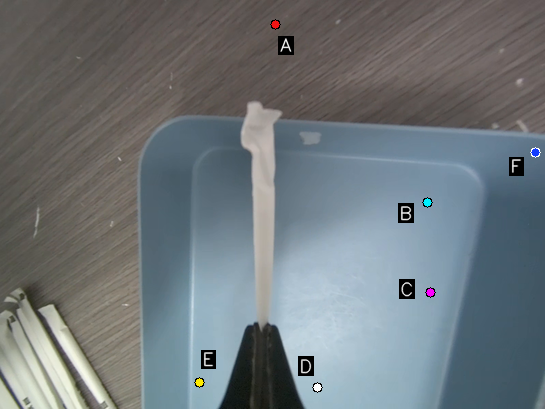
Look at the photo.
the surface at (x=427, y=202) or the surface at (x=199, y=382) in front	the surface at (x=427, y=202)
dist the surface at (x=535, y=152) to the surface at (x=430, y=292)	3 inches
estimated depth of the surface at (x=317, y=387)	6 inches
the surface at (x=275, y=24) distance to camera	5 inches
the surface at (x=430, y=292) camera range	5 inches
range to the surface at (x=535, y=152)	4 inches
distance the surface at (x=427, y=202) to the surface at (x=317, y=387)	5 inches
